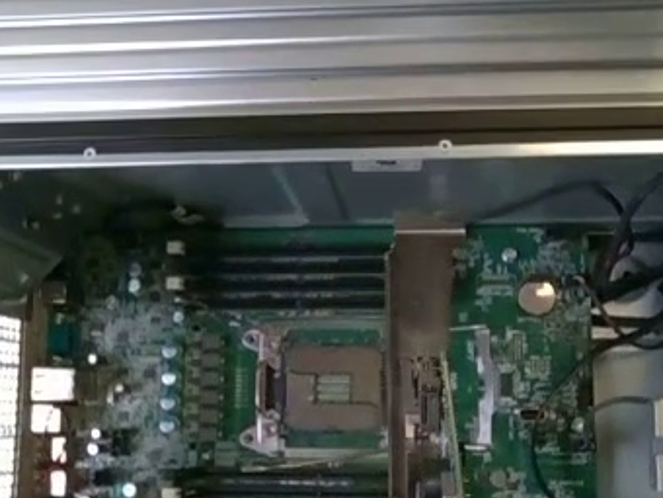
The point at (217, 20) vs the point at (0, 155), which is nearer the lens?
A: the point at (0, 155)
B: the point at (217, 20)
A
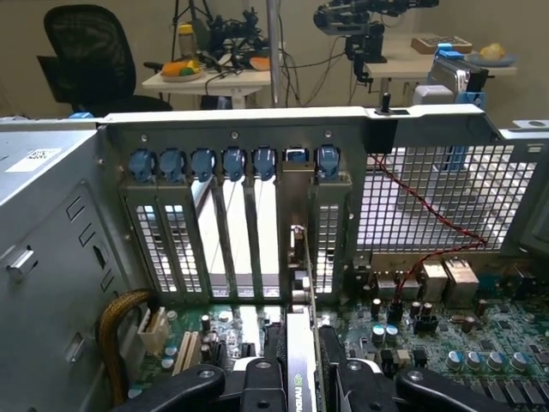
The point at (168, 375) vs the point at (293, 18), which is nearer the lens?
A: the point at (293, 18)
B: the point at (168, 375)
B
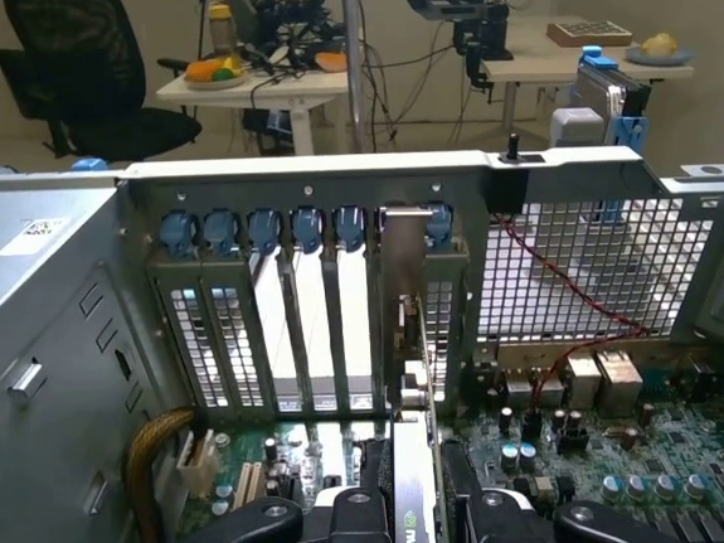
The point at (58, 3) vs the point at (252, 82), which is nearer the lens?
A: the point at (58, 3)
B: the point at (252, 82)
B
